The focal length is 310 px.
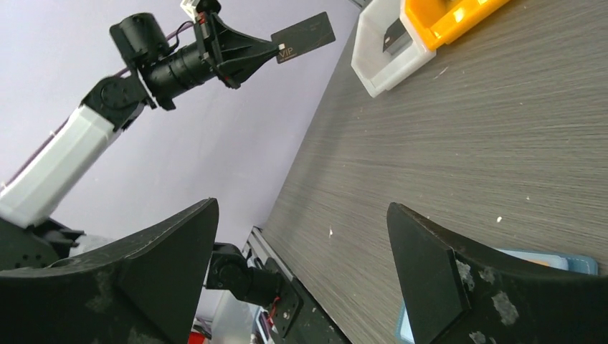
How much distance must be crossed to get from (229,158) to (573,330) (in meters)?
0.804

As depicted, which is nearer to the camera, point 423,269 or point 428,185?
point 423,269

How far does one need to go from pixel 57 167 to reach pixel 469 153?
52.4 cm

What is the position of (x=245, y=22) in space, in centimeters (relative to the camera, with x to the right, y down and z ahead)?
(-15.4, -38.5, 78.8)

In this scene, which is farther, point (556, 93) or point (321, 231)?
point (321, 231)

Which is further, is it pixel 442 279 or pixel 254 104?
pixel 254 104

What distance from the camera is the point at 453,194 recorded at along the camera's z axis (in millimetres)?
329

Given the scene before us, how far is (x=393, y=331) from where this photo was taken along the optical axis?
32.5cm

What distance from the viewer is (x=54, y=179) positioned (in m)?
0.420

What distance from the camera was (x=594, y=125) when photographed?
239 millimetres

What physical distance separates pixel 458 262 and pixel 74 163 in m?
0.506

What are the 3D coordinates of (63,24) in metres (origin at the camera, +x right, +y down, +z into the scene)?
(-0.517, -0.318, 0.654)

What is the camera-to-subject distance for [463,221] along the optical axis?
0.999 feet

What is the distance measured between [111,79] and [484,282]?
0.499 m

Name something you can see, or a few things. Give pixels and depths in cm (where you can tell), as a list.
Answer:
- holder [578,264]
- black card [304,36]: 42.3 cm

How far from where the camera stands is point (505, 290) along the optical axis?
0.062m

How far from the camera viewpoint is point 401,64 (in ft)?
1.508

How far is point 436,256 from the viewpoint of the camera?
0.094 m
